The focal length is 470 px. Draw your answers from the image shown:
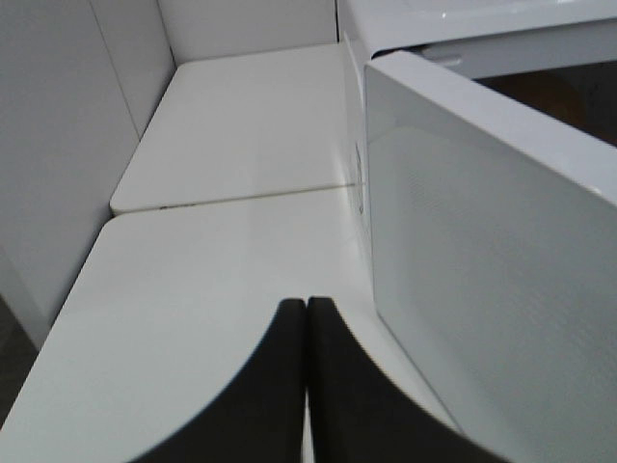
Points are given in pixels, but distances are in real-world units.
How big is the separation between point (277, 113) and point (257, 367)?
0.833 metres

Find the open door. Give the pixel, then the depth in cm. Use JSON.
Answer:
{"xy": [482, 251], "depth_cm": 27.5}

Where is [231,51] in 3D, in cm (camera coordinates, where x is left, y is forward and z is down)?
(17.3, 110.7, -36.8)

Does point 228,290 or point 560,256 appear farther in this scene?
point 228,290

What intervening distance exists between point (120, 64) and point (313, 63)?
42.2 centimetres

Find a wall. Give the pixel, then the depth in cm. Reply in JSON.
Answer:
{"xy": [57, 144], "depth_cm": 61.1}

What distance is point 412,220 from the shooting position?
0.344 metres

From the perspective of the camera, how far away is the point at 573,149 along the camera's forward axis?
0.209 m

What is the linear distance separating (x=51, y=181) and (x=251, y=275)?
272mm

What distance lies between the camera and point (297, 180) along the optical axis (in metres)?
0.706

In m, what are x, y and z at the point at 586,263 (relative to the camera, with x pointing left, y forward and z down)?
(-0.120, 0.207, 0.023)

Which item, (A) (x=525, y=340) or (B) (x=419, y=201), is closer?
(A) (x=525, y=340)

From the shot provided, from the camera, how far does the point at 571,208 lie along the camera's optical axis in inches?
8.03

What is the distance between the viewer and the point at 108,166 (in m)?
0.745

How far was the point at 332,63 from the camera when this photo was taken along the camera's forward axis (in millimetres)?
1051

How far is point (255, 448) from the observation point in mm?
61

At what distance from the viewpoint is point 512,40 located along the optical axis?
339 mm

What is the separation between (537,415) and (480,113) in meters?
0.175

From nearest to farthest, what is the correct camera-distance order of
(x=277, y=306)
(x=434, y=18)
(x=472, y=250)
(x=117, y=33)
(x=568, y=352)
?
(x=568, y=352) → (x=472, y=250) → (x=434, y=18) → (x=277, y=306) → (x=117, y=33)
